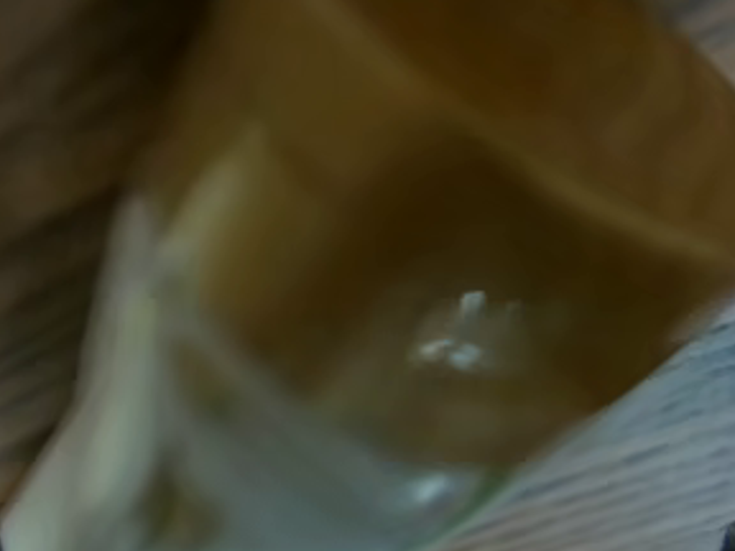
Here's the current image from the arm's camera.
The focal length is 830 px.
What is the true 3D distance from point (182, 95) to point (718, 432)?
9.5 cm
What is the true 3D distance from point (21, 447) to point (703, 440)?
11.1 cm
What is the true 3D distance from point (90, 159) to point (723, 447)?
10.5 cm
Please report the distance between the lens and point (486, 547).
14.7 cm
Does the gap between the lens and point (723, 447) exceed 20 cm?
no
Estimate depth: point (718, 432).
13.0 cm
